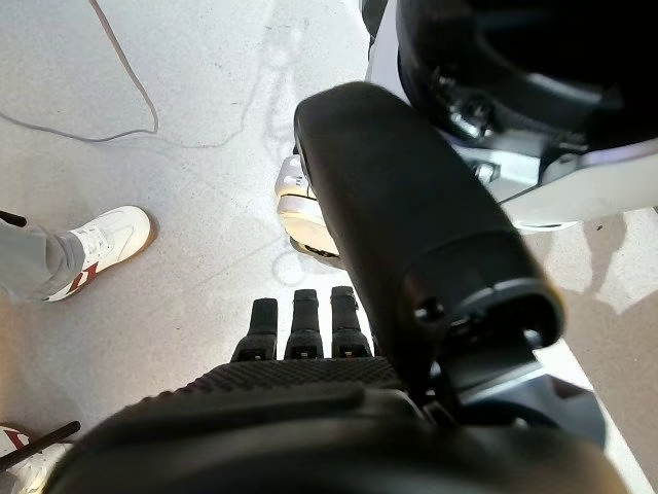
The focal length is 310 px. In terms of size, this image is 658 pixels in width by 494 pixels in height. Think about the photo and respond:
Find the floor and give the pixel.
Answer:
(186, 185)

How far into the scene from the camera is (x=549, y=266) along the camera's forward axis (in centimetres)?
70.7
